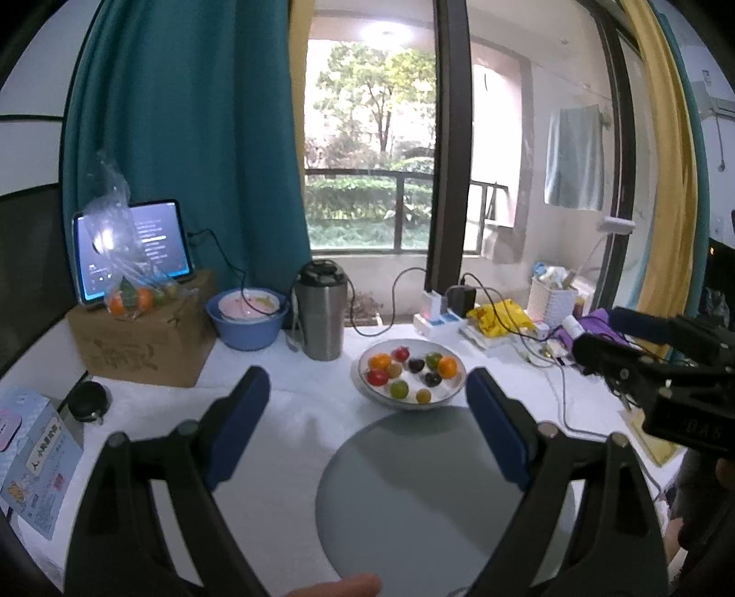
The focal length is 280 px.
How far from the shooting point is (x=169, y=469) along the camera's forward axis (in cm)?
5.3

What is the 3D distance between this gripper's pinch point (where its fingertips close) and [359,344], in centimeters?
43.3

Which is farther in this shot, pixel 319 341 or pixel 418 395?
pixel 319 341

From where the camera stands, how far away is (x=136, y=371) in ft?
1.136

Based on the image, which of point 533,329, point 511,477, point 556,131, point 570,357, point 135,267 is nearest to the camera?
point 511,477

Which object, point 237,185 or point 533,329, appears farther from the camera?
point 533,329

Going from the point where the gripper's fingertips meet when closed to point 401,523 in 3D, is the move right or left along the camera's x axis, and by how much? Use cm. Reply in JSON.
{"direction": "right", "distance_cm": 3.9}

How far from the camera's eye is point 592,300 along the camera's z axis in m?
0.932

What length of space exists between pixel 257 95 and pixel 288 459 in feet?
1.772

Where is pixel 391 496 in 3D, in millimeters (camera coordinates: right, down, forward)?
(30, 222, 254)

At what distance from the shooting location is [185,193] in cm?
46.6

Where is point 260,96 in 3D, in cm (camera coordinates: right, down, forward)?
(-17.0, -32.5, 35.1)

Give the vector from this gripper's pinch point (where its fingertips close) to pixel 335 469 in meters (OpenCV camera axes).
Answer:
(-0.034, 0.170, 0.156)

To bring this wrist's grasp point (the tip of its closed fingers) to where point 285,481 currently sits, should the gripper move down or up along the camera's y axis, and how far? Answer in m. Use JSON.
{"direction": "down", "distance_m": 0.178}

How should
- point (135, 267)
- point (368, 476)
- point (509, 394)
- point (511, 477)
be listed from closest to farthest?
point (511, 477) → point (368, 476) → point (135, 267) → point (509, 394)

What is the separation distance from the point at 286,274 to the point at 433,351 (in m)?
0.316

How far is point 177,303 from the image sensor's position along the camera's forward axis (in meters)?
0.367

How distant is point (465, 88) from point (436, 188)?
271 mm

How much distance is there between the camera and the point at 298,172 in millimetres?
424

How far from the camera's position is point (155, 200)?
1.390 feet

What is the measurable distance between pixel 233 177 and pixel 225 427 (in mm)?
539

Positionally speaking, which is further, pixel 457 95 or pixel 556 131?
pixel 556 131

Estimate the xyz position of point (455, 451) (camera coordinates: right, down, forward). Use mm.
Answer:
(119, 201, 312)

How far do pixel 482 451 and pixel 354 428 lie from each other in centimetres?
17.7

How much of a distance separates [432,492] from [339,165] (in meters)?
0.672

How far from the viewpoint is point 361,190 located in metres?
0.673

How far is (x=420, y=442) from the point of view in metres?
0.329
